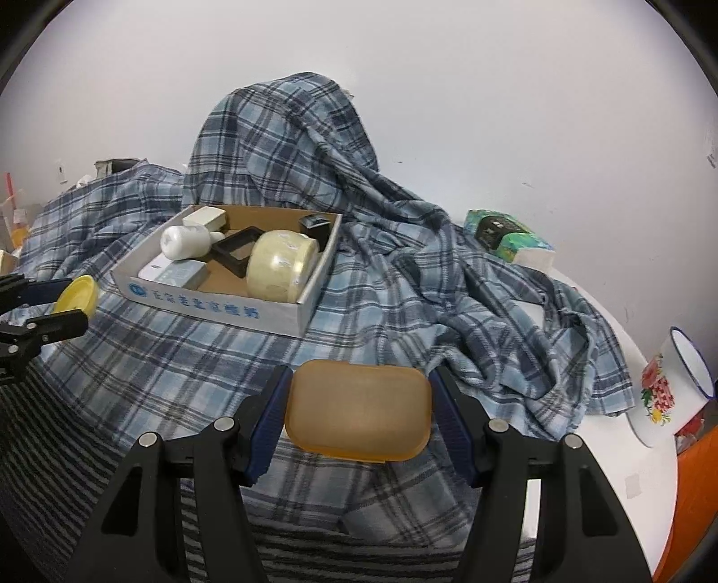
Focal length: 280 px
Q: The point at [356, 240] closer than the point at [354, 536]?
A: no
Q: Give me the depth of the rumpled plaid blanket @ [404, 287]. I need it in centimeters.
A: roughly 27.9 centimetres
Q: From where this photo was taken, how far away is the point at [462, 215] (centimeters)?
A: roughly 47.9 centimetres
